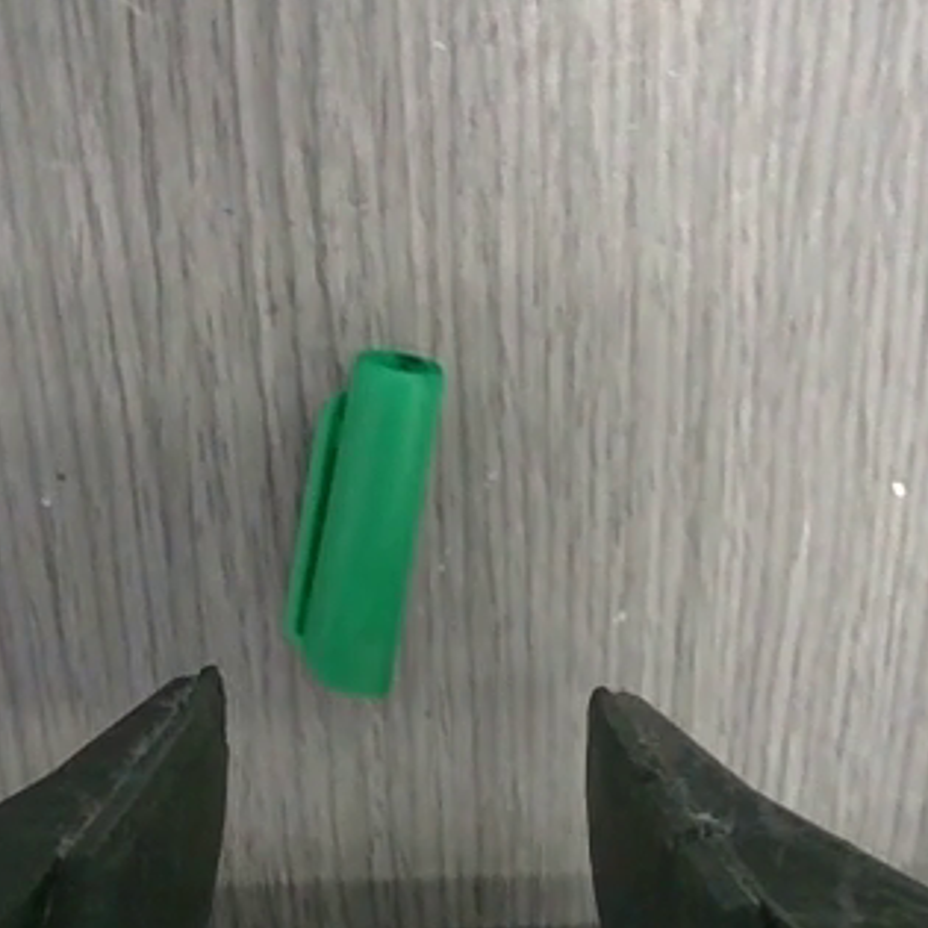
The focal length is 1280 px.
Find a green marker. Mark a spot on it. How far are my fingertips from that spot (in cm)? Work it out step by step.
Where the fingertips would meet: pixel (402, 712), depth ~ 14.9 cm
Green marker: pixel (375, 419), depth ~ 14.9 cm
Ahead = object depth - fingertip depth = 14.9 - 14.9 = 0.0 cm
Right of the fingertips ~ -0.3 cm
Down from the fingertips ~ -3.4 cm
Straight-line distance = sqrt(ahead**2 + right**2 + down**2) = sqrt(0.0**2 + (-0.3)**2 + (-3.4)**2) = 3.4 cm
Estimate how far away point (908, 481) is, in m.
0.16
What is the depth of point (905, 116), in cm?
14.7
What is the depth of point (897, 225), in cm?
15.2
